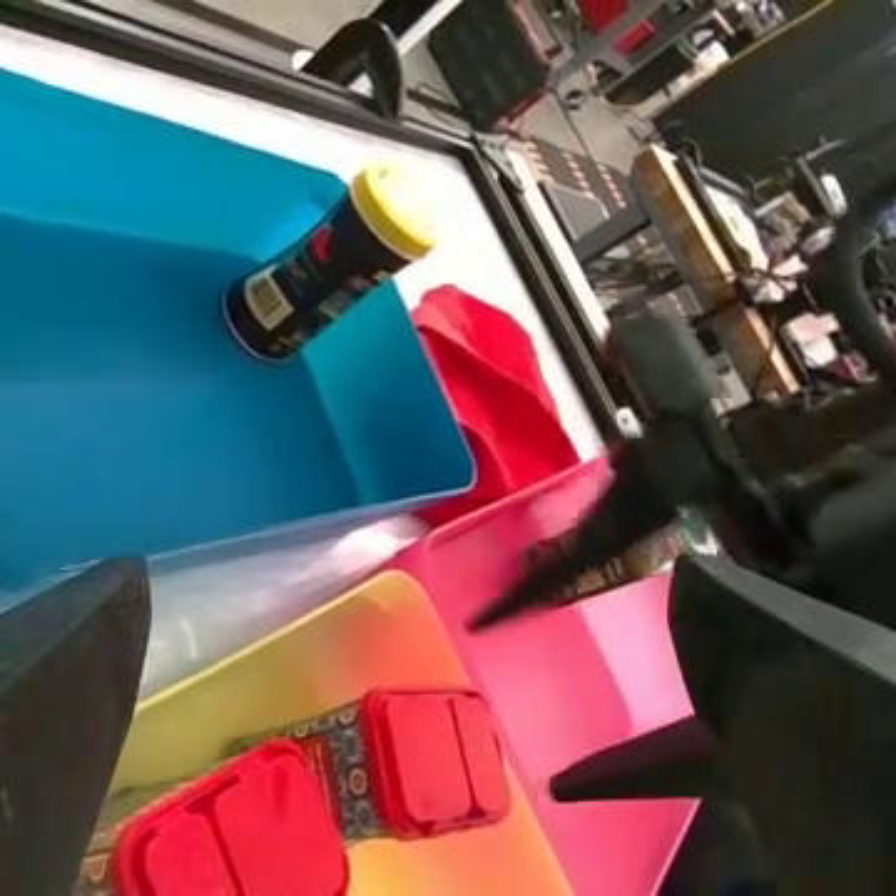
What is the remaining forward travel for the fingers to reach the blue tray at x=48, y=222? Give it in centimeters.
27.8 cm
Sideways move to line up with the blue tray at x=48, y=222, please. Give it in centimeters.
14.4 cm to the left
